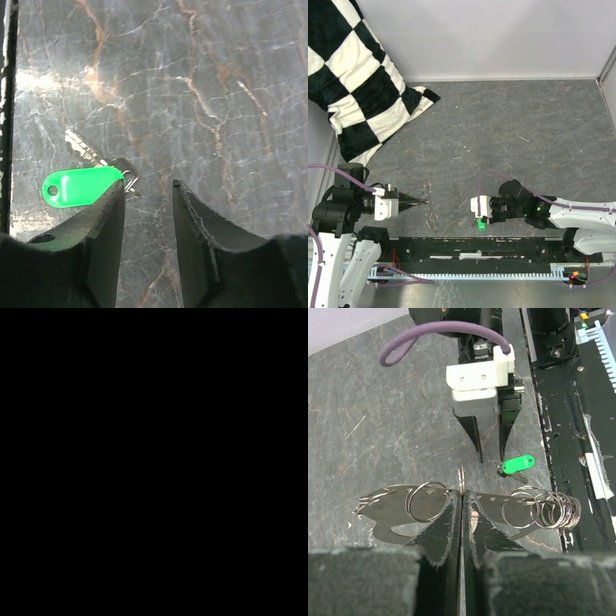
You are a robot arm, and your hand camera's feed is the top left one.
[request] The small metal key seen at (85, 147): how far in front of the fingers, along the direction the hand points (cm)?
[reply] 3.0 cm
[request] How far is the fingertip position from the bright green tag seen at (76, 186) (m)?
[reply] 0.046 m
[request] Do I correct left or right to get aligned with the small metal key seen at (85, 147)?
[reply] left
